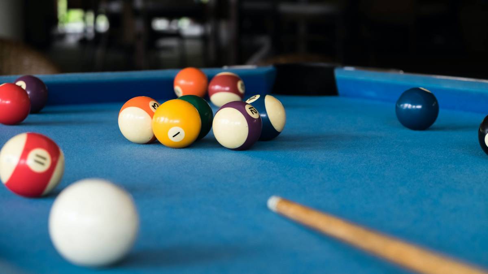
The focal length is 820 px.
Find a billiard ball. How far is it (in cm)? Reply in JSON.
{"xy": [93, 223], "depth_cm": 61.2}
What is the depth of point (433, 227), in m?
0.671
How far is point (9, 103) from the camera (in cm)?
98.8
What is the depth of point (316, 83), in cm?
136.7
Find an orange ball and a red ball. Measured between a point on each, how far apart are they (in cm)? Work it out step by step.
Orange ball: at (190, 82), depth: about 121.3 cm
Red ball: at (226, 89), depth: about 116.9 cm
Offset across the image: about 5.4 cm
Depth offset = 121.3 - 116.9 = 4.4 cm
Distance = sqrt(offset across the image^2 + depth offset^2) = sqrt(5.4^2 + 4.4^2) = 7.0 cm
